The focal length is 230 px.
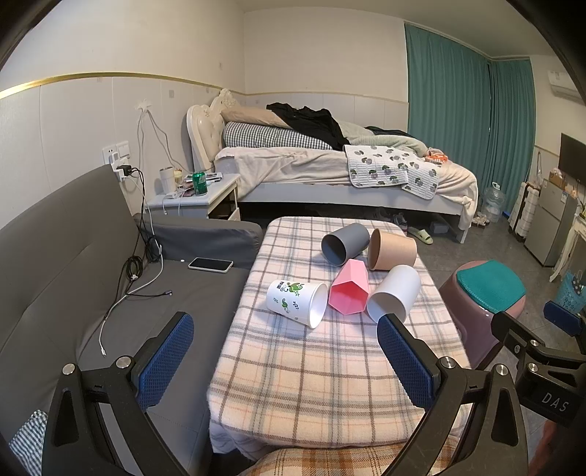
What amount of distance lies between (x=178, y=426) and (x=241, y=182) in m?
1.376

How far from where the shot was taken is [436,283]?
111.9 cm

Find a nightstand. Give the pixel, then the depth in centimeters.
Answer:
(198,199), 98.0 centimeters

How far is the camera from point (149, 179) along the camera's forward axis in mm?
1014

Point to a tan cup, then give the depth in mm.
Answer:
(392, 249), 408 mm

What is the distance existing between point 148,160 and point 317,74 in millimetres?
2327

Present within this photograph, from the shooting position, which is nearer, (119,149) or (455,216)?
(119,149)

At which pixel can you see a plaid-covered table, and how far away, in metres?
(311, 374), 0.271 metres

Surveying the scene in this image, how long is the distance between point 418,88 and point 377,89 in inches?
24.67

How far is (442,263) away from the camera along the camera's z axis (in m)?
1.282

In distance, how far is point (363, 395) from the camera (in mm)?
236

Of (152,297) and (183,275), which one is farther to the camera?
(183,275)

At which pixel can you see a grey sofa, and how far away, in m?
[92, 275], 0.538 m

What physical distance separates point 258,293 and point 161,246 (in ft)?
2.020

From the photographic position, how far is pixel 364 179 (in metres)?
1.327

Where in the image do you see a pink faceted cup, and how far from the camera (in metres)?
(348,291), 0.341 metres

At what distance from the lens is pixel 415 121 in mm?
2253

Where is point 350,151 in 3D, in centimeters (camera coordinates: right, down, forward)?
(43.7, -65.9, 134.2)

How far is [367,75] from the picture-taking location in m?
2.025

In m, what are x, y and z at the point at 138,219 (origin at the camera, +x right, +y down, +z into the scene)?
(-0.612, -0.132, 0.795)

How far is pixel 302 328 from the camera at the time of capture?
33.9 cm

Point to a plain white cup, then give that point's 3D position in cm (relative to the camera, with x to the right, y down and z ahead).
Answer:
(394, 293), at (16.1, 6.3, 29.9)

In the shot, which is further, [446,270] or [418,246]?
[418,246]
